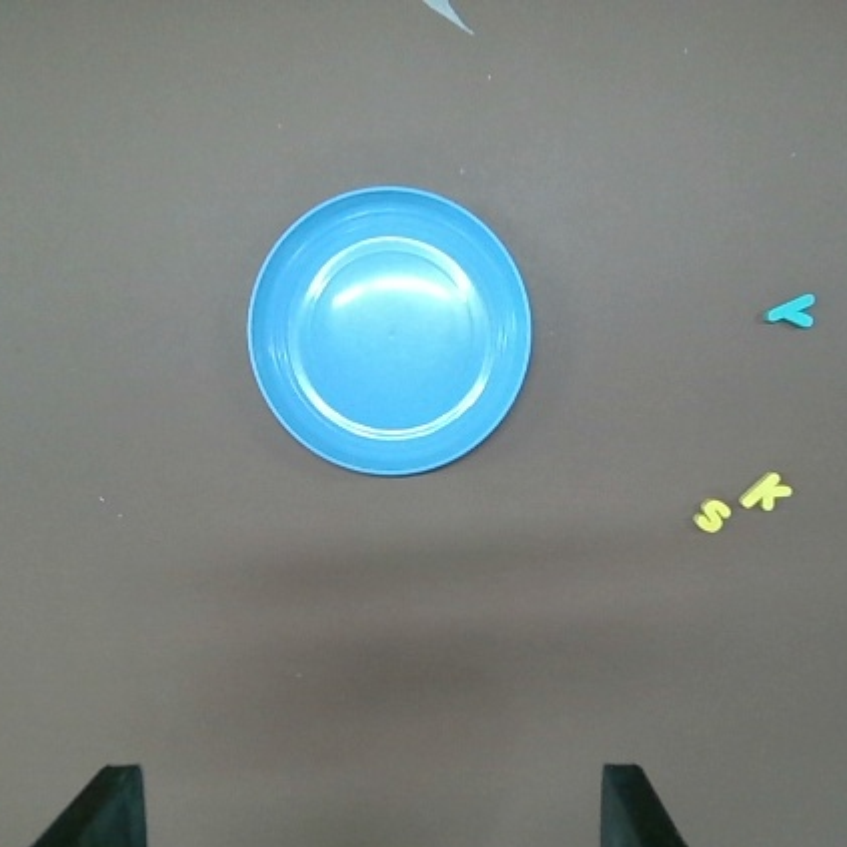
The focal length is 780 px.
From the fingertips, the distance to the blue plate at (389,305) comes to 17.2 inches.
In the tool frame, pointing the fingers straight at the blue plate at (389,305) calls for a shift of 0.6 inches left and 6.3 inches up.
